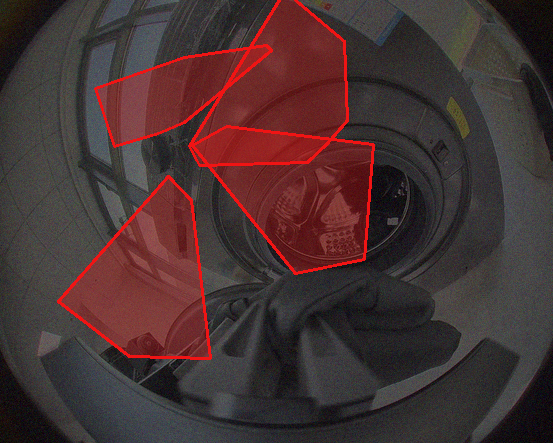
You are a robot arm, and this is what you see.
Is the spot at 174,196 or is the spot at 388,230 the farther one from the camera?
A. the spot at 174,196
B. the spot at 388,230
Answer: B
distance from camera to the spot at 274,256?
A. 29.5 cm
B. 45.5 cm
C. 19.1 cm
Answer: A
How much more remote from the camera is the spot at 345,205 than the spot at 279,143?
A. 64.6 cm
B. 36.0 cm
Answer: B
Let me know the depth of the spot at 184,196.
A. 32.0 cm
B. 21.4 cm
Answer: B
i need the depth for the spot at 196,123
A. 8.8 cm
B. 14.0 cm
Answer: B
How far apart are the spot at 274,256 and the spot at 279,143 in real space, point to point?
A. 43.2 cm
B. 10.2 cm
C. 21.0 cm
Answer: C
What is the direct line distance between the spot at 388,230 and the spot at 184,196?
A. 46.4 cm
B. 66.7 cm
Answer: A
